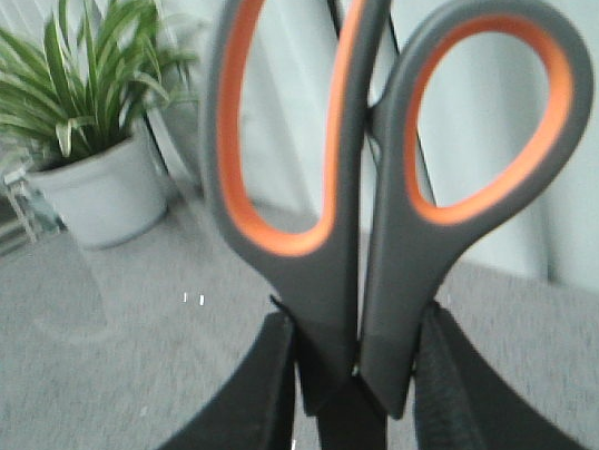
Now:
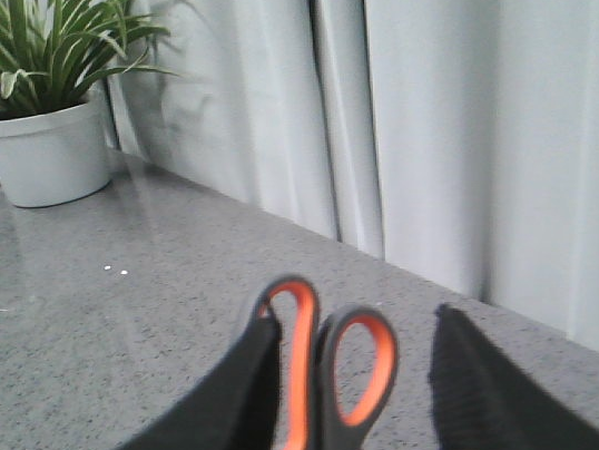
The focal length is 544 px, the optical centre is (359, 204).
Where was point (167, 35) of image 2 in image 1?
[197, 58]
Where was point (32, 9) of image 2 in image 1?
[65, 56]
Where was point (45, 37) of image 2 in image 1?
[83, 82]
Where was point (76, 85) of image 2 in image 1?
[120, 122]
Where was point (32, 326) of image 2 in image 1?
[131, 365]
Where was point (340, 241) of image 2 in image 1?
hidden
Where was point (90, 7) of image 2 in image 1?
[119, 44]
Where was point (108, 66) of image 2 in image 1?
[145, 98]
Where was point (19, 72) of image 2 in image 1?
[71, 125]
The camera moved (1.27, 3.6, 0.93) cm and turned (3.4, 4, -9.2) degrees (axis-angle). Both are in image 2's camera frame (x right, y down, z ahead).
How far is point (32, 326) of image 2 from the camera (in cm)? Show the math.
Same point in image 1: (131, 365)
Lens distortion: small
Without the rotation = (131, 365) rotated by (-3.4, -4, 9.2) degrees = (53, 363)
Parallax in y = 363 − 326 = 37 px
Pixels from centre = 363 − 204 = 159 px
Depth = (focal length × move down − pixels from centre × move ahead) ÷ parallax = (544 × 3.6 − 159 × 0.93) ÷ 37 = (1958.4 − 147.87) ÷ 37 = 1810.53 ÷ 37 = 48.9 cm
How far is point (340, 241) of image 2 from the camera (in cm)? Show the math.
Same point in image 1: hidden, so can't triangulate
Depth ≈ 61.1 cm
